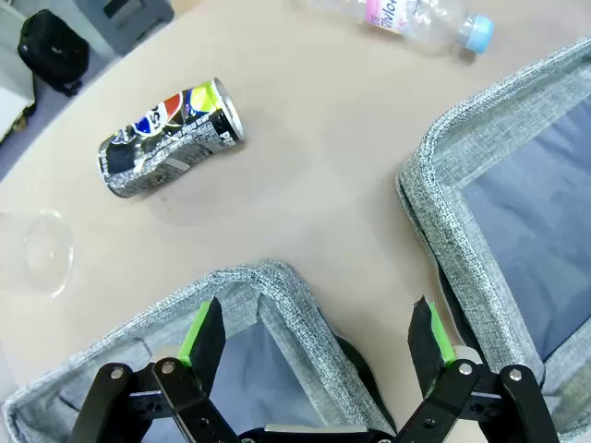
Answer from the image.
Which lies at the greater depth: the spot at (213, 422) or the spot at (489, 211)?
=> The spot at (489, 211)
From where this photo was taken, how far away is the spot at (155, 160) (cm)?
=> 24.1cm
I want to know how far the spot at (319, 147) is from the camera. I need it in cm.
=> 26.8cm
